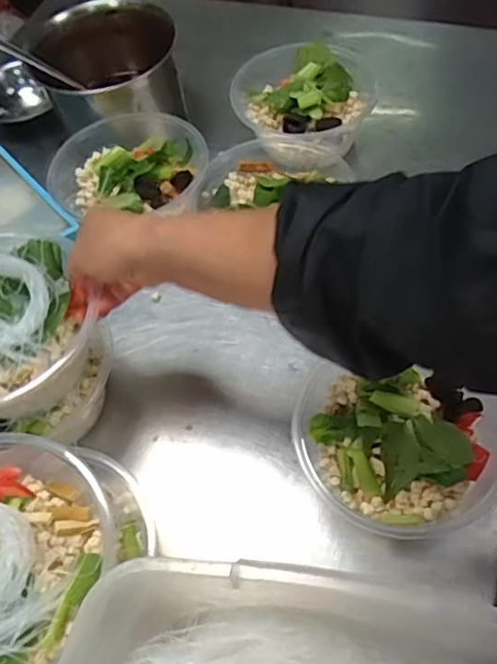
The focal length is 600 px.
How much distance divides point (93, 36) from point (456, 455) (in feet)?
2.151

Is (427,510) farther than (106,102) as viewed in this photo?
No

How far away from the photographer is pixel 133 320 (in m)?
0.634

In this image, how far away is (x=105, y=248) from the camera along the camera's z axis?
1.387ft

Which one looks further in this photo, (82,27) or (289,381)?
(82,27)

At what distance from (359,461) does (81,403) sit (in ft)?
0.826

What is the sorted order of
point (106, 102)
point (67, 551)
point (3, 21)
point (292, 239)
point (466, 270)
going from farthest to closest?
1. point (3, 21)
2. point (106, 102)
3. point (67, 551)
4. point (292, 239)
5. point (466, 270)

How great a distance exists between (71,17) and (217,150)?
234 mm

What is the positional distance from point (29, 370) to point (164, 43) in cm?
50.6

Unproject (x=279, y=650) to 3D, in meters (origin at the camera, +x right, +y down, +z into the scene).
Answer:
(0.019, 0.197, 0.366)

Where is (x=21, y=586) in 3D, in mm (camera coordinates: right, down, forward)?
(-140, 158, 382)

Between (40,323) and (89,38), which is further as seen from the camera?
(89,38)

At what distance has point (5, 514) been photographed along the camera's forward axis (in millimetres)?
403

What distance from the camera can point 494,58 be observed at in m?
0.879

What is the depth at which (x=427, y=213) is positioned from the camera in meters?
0.301

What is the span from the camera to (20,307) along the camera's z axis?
48.1 centimetres

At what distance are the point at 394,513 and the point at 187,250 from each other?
0.829 ft

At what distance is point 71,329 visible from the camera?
48.7 centimetres

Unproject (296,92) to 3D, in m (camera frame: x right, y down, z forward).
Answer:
(0.056, -0.271, 0.681)

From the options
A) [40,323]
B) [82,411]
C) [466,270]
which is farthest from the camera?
[82,411]

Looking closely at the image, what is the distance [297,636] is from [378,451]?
151mm

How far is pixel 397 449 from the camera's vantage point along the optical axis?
1.497 feet

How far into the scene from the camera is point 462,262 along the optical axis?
0.271 meters
